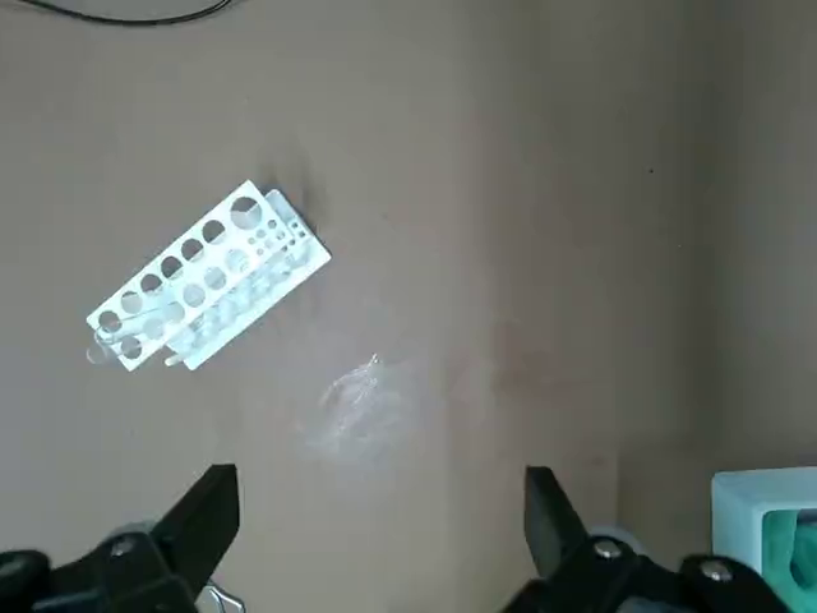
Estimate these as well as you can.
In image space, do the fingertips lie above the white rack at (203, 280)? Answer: no
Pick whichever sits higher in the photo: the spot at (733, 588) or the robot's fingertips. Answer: the robot's fingertips
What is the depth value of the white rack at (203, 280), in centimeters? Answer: approximately 48.4 centimeters
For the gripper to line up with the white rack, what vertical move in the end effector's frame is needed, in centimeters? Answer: 4.1 centimeters up
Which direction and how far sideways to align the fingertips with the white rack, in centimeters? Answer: 20.0 centimeters left
